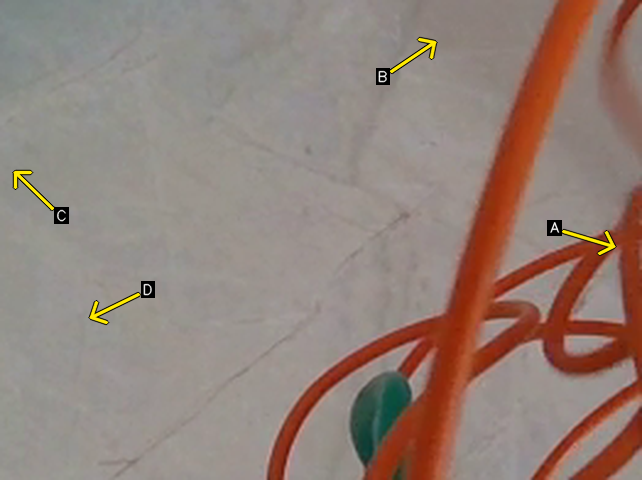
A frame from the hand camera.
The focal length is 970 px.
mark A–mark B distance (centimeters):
8
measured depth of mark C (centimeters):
24
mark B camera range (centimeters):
28
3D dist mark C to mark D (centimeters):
4
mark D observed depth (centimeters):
24
